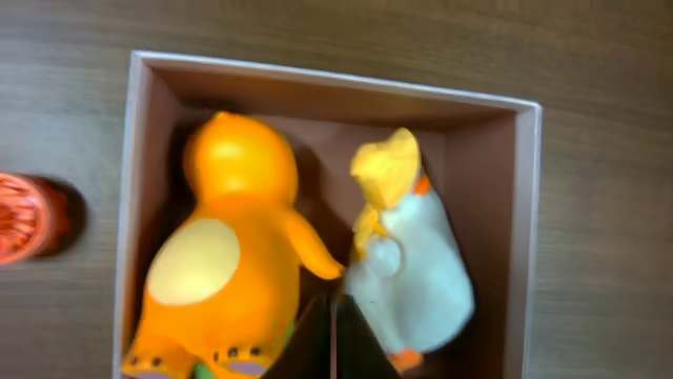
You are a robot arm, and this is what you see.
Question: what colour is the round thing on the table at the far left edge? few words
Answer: Red-orange

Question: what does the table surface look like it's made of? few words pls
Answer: Wood or wood-look laminate

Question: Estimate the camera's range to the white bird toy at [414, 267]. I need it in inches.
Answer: ~7.3 in.

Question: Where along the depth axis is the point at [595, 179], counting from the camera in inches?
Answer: ~11.7 in.

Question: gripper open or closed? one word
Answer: Closed

